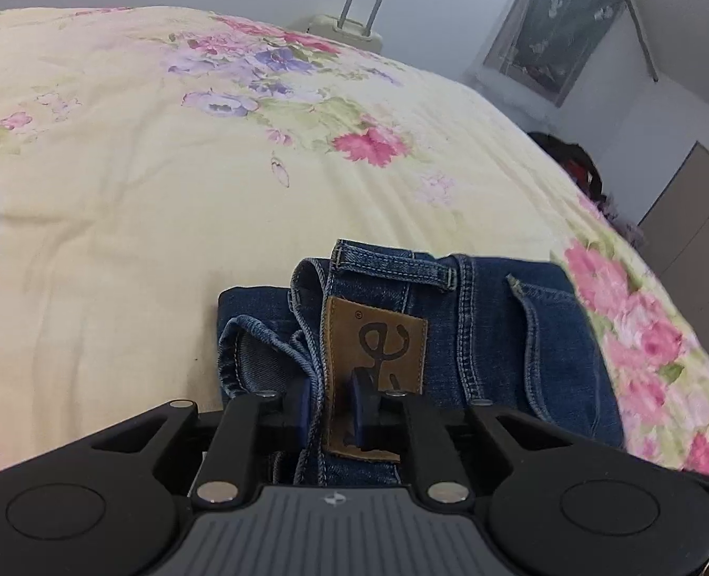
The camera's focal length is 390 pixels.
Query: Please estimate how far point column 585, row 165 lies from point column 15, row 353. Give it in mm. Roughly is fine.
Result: 2863 mm
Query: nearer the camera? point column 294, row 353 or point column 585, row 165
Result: point column 294, row 353
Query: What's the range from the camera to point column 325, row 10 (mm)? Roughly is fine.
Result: 1531 mm
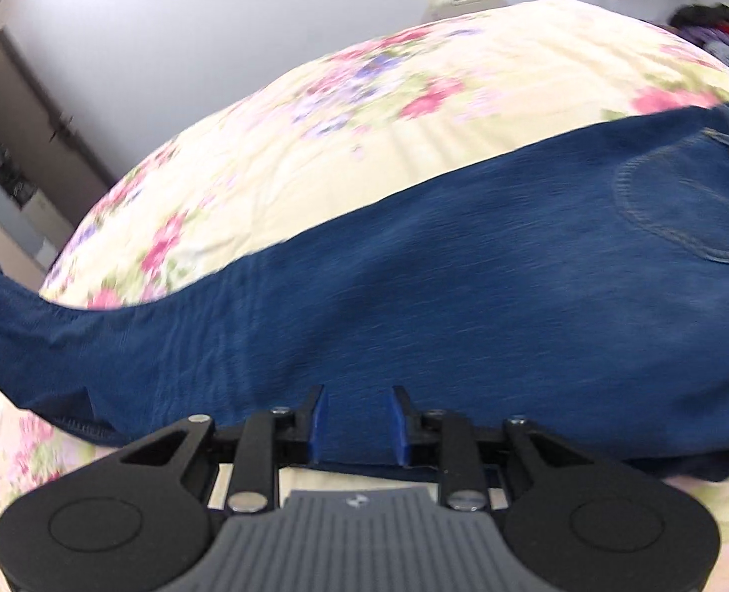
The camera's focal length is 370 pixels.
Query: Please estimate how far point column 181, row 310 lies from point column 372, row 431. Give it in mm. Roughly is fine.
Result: 268 mm
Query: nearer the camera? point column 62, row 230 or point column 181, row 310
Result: point column 181, row 310
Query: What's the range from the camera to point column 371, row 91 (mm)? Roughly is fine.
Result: 531 mm
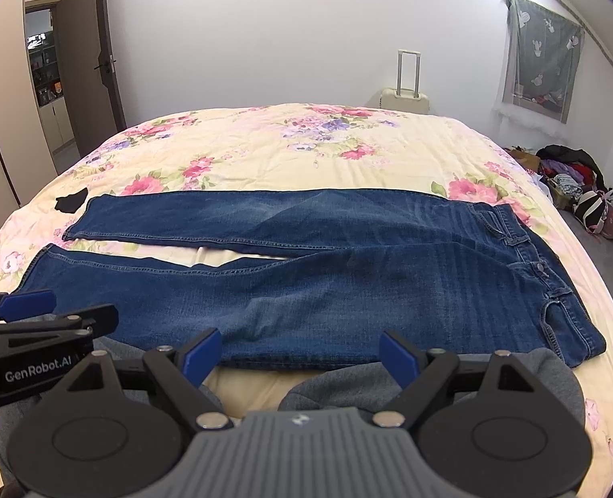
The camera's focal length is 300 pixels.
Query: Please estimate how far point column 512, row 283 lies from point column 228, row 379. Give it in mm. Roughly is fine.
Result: 411 mm
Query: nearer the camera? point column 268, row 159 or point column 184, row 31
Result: point column 268, row 159
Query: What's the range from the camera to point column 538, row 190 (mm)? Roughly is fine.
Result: 753 mm
